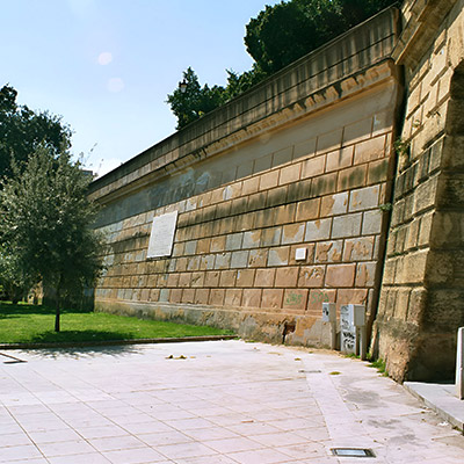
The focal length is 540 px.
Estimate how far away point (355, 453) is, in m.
4.664
